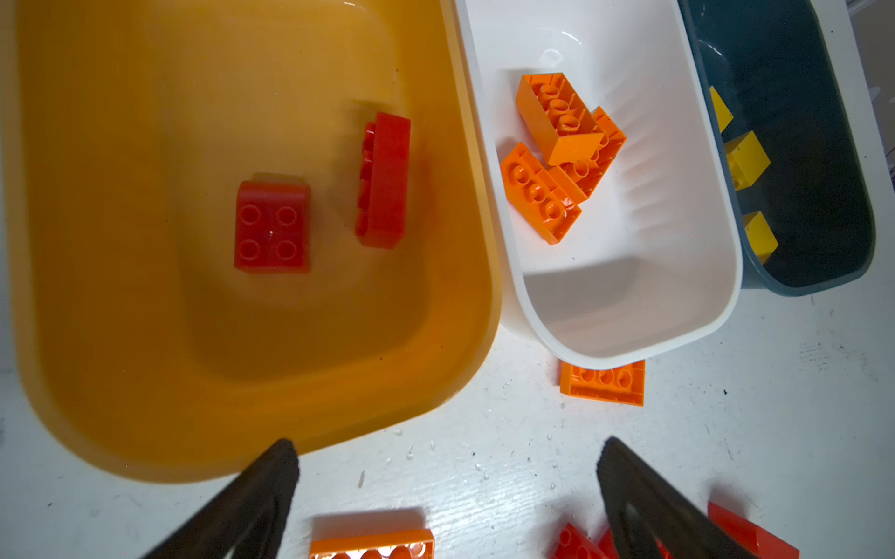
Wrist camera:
If this image were displayed normally, would the part of the yellow tub at (184, 359) show up on the left or right half?
a: left b: right
Answer: a
Which side edge of the image is the yellow tub at (184, 359) not close to, right or left?
a: left b: right
Answer: b
If a finger tracing straight across the picture must touch the red block at (377, 228) before the plastic orange brick at (536, 194), does it start from the left or right?
a: right b: left
Answer: b
In image pixel coordinates, with x growing rightward, does the plastic orange brick at (536, 194) have a smaller x value than the red block at (377, 228)?
a: yes b: no
Answer: b
To put the adjoining white tub at (626, 292) at the image centre by sliding the object itself, should it move right or left?
a: left b: right
Answer: a
